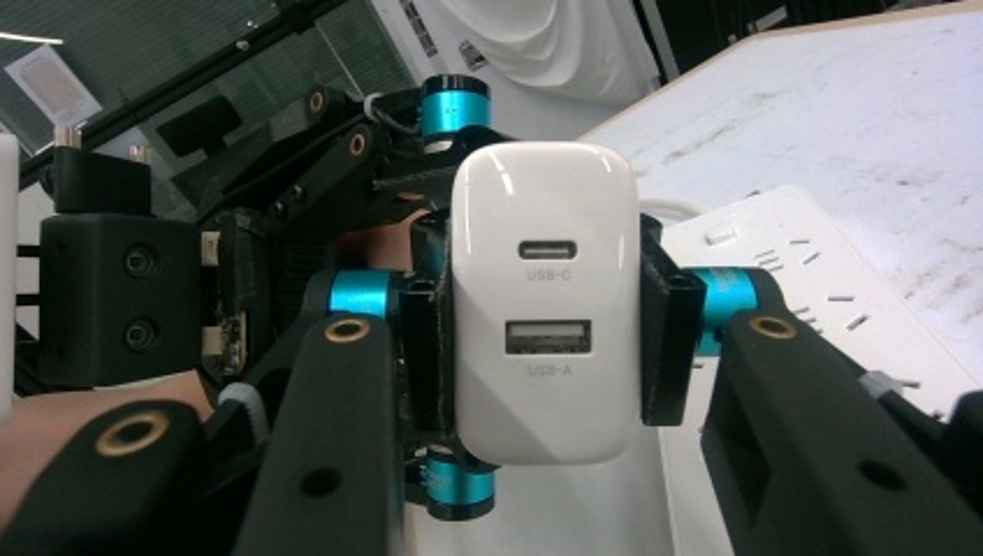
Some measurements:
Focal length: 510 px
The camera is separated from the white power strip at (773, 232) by 22.6 centimetres.
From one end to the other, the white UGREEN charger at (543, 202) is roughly 5.6 centimetres.
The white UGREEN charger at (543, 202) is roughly 3.3 centimetres across.
